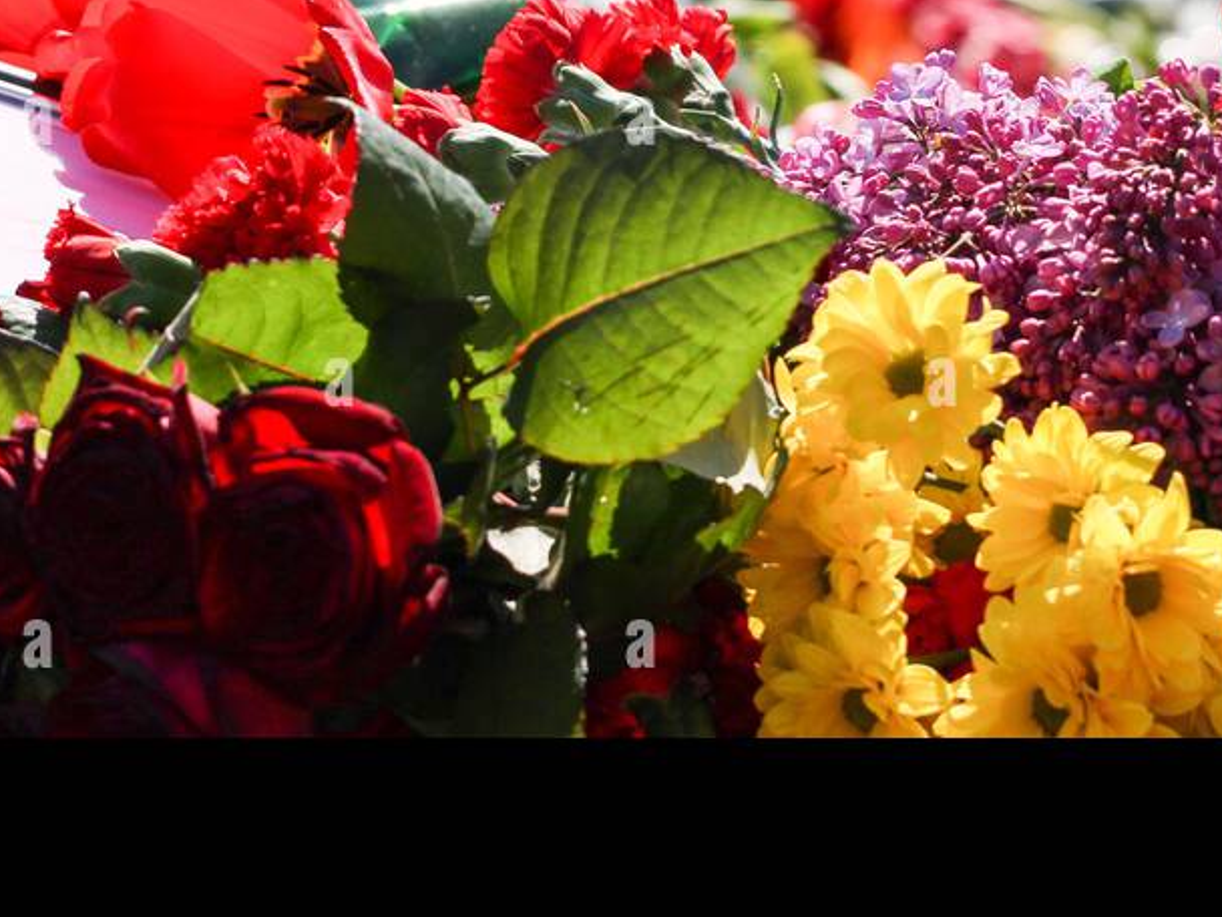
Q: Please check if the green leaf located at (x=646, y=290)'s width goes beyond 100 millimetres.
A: no
